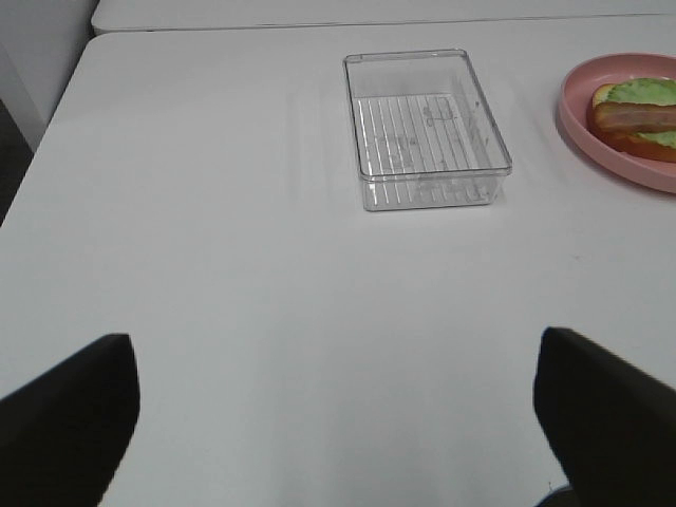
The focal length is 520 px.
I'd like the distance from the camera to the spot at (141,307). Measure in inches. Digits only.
16.3
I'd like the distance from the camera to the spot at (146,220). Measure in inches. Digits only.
18.7
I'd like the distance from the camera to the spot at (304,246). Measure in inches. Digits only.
17.9
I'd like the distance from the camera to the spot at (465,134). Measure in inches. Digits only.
21.7
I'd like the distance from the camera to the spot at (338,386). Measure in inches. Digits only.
14.6
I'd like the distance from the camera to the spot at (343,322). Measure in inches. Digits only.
16.0
